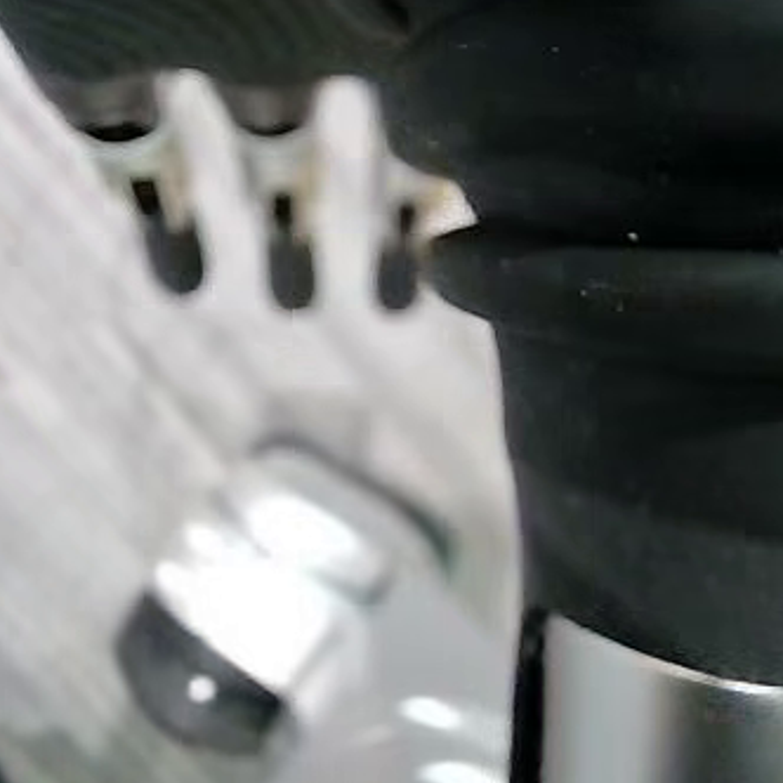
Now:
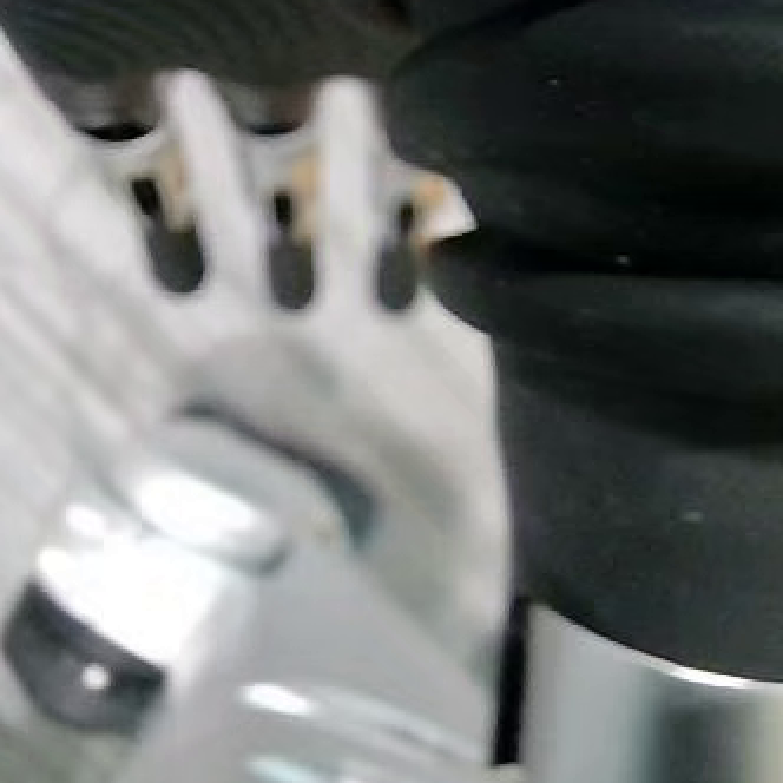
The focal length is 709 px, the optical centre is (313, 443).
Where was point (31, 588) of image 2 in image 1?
[147, 598]
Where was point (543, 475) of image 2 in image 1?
on the gripper
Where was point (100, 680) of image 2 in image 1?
[205, 693]
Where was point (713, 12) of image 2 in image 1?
on the gripper
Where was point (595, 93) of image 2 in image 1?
on the gripper
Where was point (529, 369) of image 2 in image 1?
on the gripper
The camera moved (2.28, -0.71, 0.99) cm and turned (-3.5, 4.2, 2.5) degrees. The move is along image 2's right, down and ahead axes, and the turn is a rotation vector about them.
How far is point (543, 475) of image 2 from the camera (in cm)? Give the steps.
Same point in image 1: it moves with the camera, so can't triangulate
Estimated depth ≈ 7.9 cm
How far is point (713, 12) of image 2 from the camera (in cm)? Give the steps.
Same point in image 1: it moves with the camera, so can't triangulate
Estimated depth ≈ 5.3 cm
